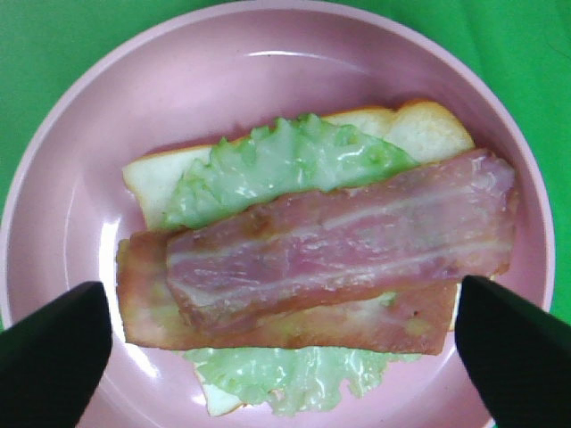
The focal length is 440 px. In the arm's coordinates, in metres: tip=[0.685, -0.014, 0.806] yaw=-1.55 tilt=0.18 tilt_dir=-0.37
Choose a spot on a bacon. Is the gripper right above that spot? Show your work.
Bacon: at (300, 251)
Spot straight below the gripper: (272, 255)
Offset right in the image ~ 0.010 m
Offset up in the image ~ 0.001 m
Image right, in the arm's axes = (cos(yaw), sin(yaw)) = (cos(-1.55), sin(-1.55)) = (0.021, -1.000)
Image up, in the arm's axes = (-sin(yaw), cos(yaw)) = (1.000, 0.021)
Move = offset right * image right + offset up * image up = 0.010 * (0.021, -1.000) + 0.001 * (1.000, 0.021) = (0.001, -0.010) m
New position = tip + move = (0.685, -0.014) + (0.001, -0.010) = (0.686, -0.024) m
Length of the move = sqrt(0.001**2 + (-0.010)**2) = 0.010 m
Lined up (within 0.02 m)? 0.010 < 0.02, so yes
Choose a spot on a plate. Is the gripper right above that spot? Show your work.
Plate: at (215, 71)
Spot straight below the gripper: (272, 255)
Offset right in the image ~ -0.022 m
Offset up in the image ~ 0.067 m
Image right, in the arm's axes = (cos(yaw), sin(yaw)) = (cos(-1.55), sin(-1.55)) = (0.021, -1.000)
Image up, in the arm's axes = (-sin(yaw), cos(yaw)) = (1.000, 0.021)
Move = offset right * image right + offset up * image up = -0.022 * (0.021, -1.000) + 0.067 * (1.000, 0.021) = (0.067, 0.023) m
New position = tip + move = (0.685, -0.014) + (0.067, 0.023) = (0.752, 0.009) m
Length of the move = sqrt(0.067**2 + 0.023**2) = 0.071 m
Lined up (within 0.02 m)? 0.071 >= 0.02, so no
